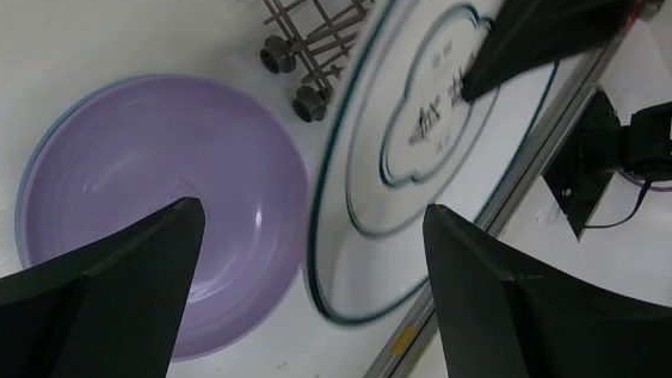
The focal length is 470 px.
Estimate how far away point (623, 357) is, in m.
0.050
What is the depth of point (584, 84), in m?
0.690
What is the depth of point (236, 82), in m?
0.413
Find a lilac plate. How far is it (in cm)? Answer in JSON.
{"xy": [154, 140], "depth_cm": 34.1}
